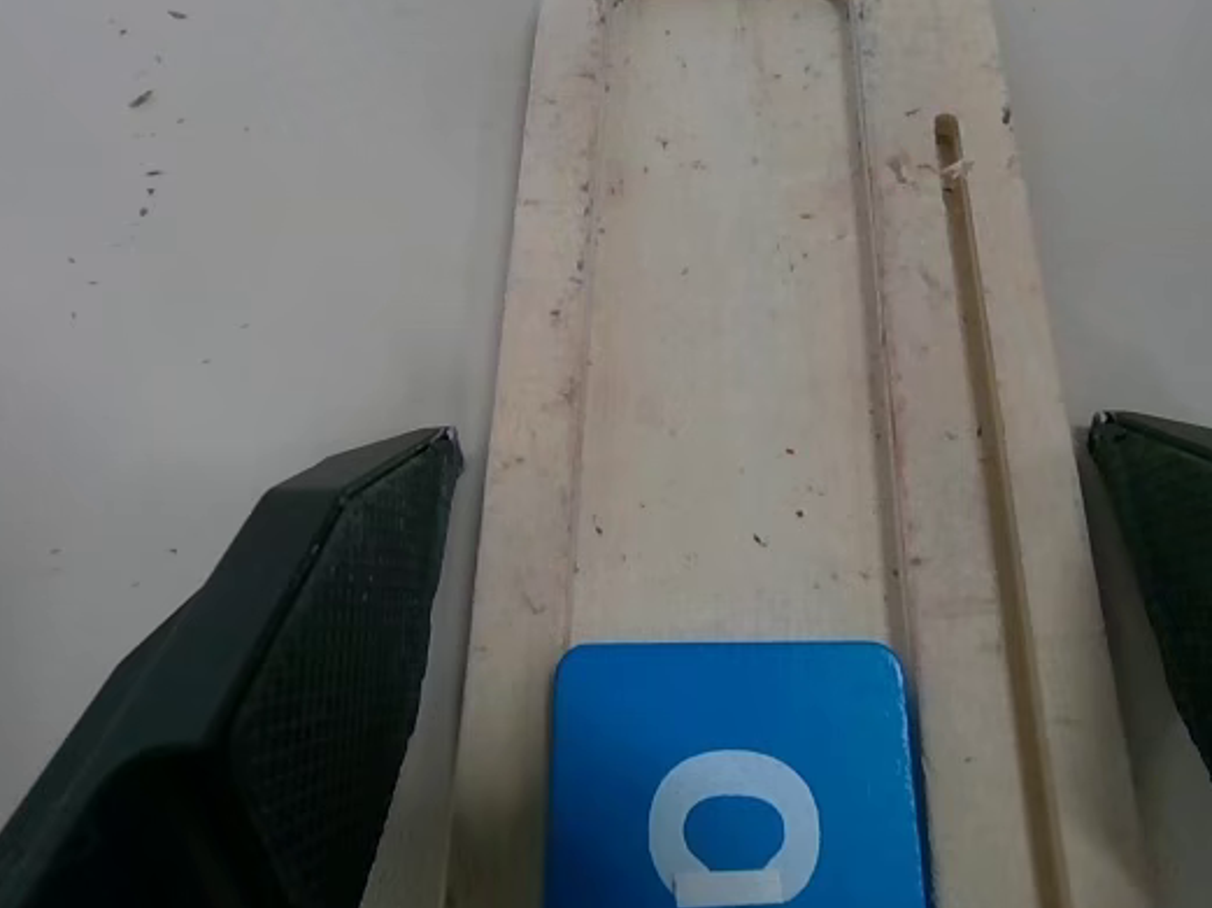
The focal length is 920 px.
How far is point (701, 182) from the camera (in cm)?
11.5
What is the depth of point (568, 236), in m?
0.11
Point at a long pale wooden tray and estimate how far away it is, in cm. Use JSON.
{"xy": [782, 420], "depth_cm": 10.3}
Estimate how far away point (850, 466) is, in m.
0.10
